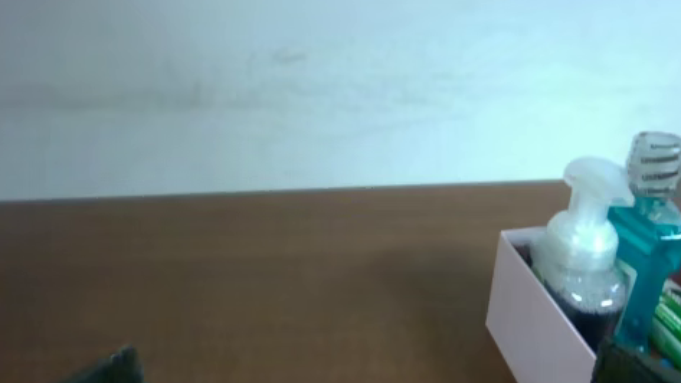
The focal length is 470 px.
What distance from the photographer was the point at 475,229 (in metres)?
0.520

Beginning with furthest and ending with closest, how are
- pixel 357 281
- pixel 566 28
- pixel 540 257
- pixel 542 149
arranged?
pixel 542 149 → pixel 566 28 → pixel 357 281 → pixel 540 257

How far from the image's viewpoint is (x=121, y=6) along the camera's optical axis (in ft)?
1.759

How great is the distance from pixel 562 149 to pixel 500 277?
0.338 metres

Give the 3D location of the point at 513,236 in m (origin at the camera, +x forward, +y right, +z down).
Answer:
(0.346, 0.132, 0.034)

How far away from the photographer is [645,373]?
0.242ft

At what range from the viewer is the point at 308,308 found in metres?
0.418

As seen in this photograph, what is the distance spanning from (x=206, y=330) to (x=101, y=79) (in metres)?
0.345

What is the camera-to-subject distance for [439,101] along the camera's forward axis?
58.2 centimetres

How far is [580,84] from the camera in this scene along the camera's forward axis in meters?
0.571

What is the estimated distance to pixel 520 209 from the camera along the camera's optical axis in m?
0.555

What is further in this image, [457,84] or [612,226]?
[457,84]

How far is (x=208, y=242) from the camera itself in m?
0.524

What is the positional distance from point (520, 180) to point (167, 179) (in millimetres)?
473

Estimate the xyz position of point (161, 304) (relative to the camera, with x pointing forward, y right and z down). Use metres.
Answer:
(0.434, -0.161, 0.103)

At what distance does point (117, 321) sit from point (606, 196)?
39.8 centimetres

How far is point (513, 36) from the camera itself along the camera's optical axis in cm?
54.7

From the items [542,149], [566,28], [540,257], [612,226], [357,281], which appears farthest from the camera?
[542,149]

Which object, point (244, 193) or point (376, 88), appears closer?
point (376, 88)

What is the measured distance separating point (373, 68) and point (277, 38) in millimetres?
117

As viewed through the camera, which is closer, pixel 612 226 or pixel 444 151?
pixel 612 226

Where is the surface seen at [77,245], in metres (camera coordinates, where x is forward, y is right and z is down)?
(0.535, -0.290, 0.060)

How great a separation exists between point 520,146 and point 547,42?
0.439 feet
